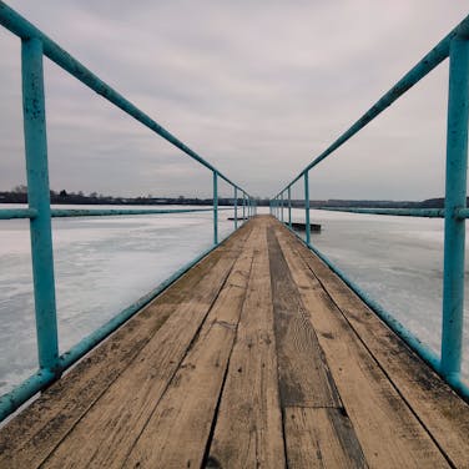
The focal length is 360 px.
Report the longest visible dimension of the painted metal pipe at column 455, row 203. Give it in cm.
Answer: Probably 95.0 cm.
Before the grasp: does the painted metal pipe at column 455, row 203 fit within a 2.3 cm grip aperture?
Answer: No.
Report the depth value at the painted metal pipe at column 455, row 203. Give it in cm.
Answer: Somewhere near 100.5 cm.
